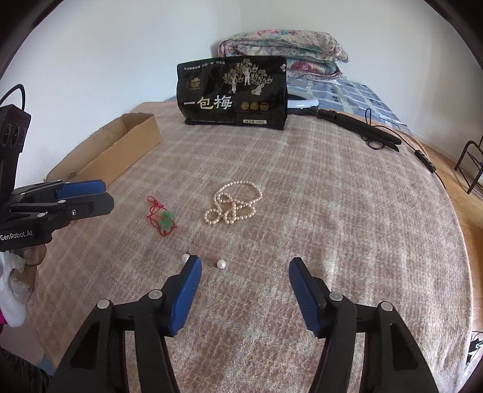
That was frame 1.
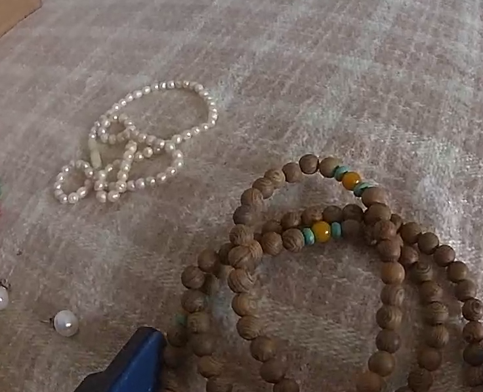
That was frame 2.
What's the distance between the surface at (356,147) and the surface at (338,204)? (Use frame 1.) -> Roughly 6.9 inches in a straight line.
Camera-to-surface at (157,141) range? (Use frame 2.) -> Depth: 6.2 inches.
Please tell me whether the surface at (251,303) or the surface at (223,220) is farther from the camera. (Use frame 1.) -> The surface at (223,220), by depth.
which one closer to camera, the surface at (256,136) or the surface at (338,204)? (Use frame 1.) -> The surface at (338,204) is closer.
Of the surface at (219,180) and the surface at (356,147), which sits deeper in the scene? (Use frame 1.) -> The surface at (356,147) is the more distant one.
